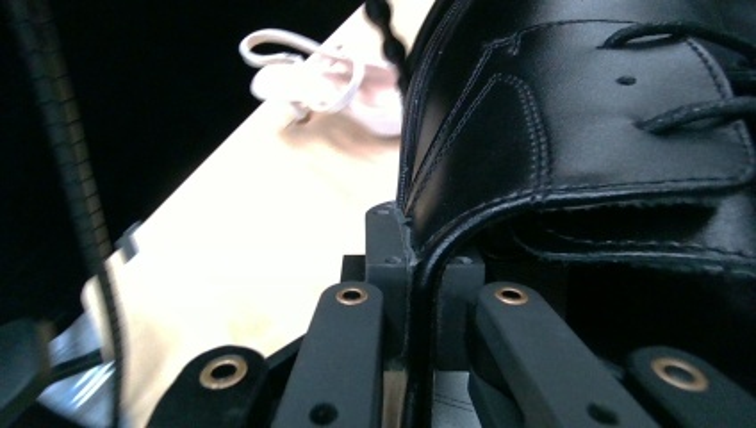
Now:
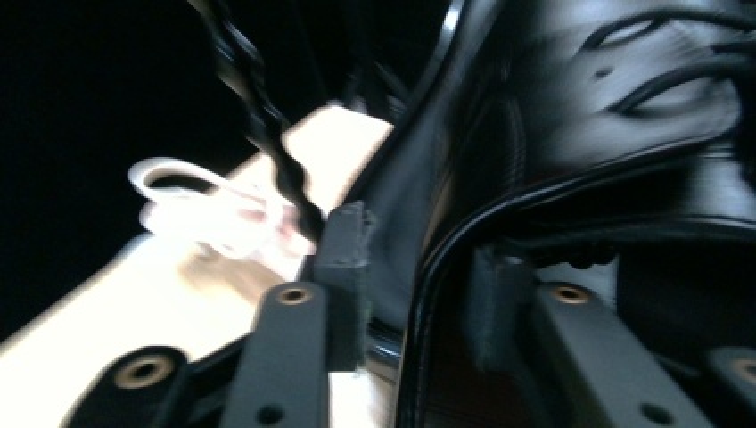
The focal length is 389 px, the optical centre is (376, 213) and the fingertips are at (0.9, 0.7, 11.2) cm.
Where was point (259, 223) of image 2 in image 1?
[346, 84]
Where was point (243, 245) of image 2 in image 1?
[334, 101]
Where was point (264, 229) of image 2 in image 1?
[351, 88]
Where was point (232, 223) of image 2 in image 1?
[323, 85]
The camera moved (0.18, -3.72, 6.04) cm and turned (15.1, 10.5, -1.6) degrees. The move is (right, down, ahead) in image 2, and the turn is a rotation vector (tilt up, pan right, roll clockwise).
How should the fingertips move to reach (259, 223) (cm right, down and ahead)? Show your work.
In image 1: (346, 84)
Lens distortion: small
With the camera's turn undone = (346, 84) rotated by (-15.1, -10.5, 1.6) degrees = (278, 187)
Disparity in y = 187 - 223 = -36 px
Pixels from centre = 187 - 213 = -26 px
Depth = (focal length * move down - pixels from centre * move ahead) / disparity = (389 * (-3.72) - (-26) * 6.04) / (-36) = (-1447.08 - (-157.04)) / (-36) = -1290.04 / (-36) = 35.8 cm
Right of the camera = (x - centre x) * depth / focal length = (259 - 376) * 35.8 / 389 = -10.8 cm
Down from the camera = (y - centre y) * depth / focal length = (223 - 213) * 35.8 / 389 = 0.9 cm
From the fingertips = (right, down, depth) - fingertips = (-10.8, 0.9, 35.8) - (0.9, 0.7, 11.2) = (-11.7, 0.2, 24.6) cm
Between the fingers? no
